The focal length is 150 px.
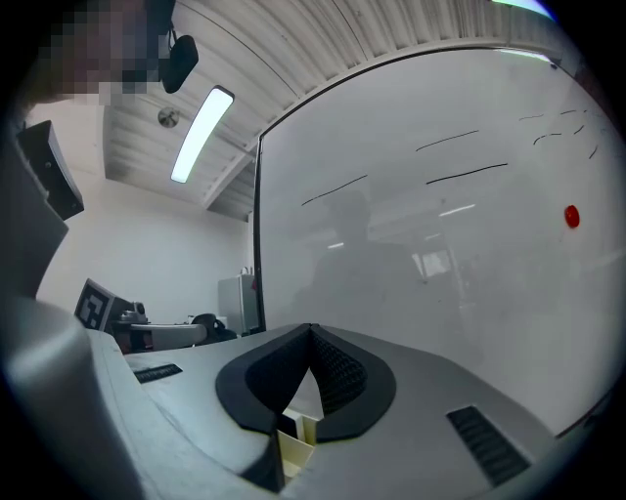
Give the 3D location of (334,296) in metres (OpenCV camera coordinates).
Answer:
(0.033, 0.075, 0.225)

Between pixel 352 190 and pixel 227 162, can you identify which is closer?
pixel 352 190

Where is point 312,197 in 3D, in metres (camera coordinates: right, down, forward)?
(-0.001, -0.101, 0.281)

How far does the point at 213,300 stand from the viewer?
87.50 inches

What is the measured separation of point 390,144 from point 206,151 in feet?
8.015

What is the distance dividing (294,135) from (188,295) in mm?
2723

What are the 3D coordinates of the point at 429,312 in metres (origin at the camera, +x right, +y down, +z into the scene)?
(0.147, 0.081, 0.149)

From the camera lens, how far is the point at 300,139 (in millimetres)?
339

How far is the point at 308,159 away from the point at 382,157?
166mm

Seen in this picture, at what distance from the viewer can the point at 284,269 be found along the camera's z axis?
291 millimetres

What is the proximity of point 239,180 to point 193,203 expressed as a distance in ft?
3.433

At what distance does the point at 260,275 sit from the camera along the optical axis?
1.029ft

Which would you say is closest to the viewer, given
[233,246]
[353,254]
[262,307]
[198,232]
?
[353,254]

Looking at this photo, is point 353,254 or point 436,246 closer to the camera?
point 436,246

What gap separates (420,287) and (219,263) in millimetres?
3008

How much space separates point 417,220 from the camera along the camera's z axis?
0.176m

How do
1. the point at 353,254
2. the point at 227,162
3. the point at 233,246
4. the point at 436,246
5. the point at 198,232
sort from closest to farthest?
the point at 436,246 < the point at 353,254 < the point at 227,162 < the point at 198,232 < the point at 233,246

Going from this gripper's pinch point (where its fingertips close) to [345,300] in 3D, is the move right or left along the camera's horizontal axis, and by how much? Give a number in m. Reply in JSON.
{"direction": "right", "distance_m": 0.056}

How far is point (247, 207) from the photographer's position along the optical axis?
313.5 cm

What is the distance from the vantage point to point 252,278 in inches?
88.50

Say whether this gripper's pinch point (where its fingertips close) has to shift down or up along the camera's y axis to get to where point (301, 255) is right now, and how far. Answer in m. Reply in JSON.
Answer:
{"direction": "up", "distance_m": 0.041}

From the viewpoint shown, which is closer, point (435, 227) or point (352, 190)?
point (435, 227)

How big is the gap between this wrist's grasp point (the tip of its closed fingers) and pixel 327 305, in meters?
0.131

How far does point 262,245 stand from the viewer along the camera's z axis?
0.339 meters

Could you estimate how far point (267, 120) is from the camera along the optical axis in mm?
1425

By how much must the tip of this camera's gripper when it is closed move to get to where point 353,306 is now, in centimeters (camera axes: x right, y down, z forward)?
(6.7, 3.1, 9.9)

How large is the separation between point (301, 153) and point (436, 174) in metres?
0.289
